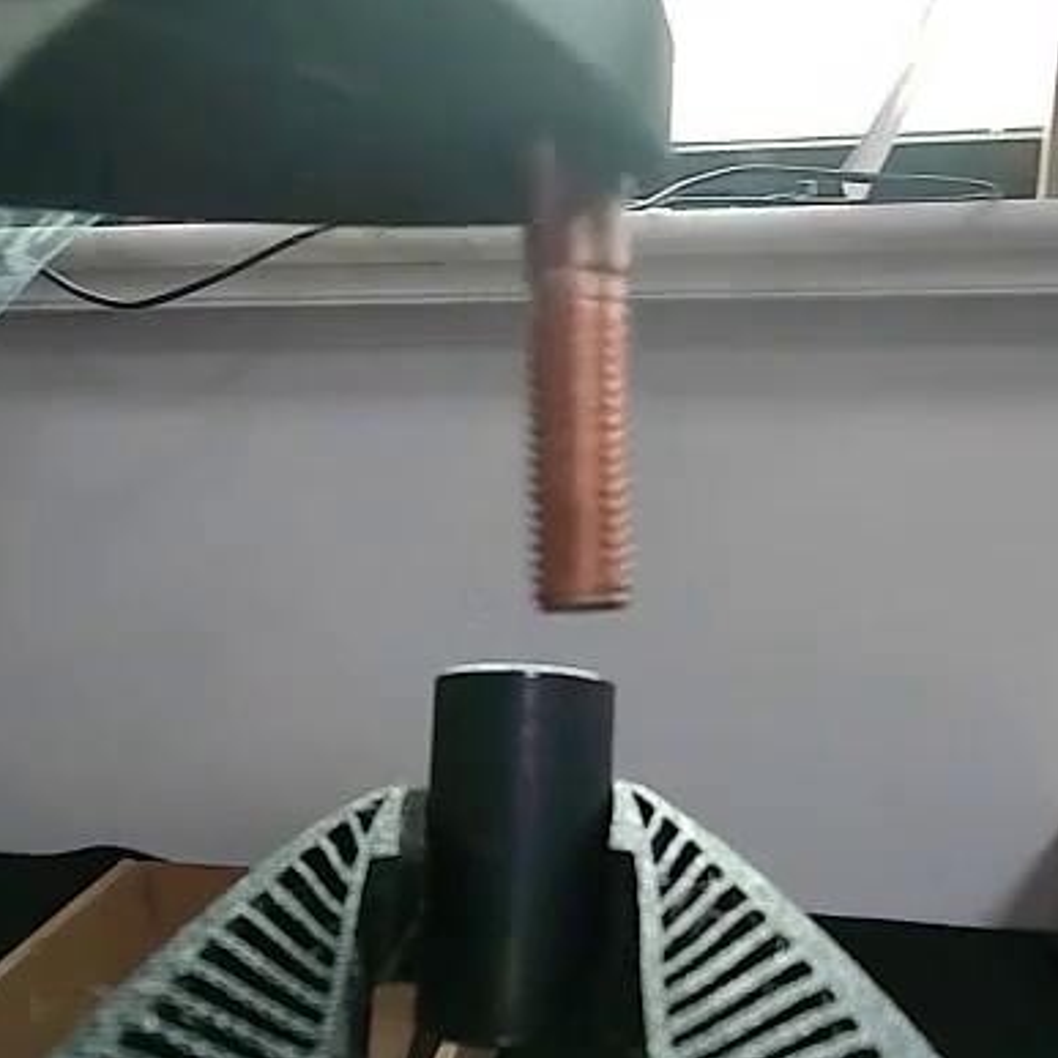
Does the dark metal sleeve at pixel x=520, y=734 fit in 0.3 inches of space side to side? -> No
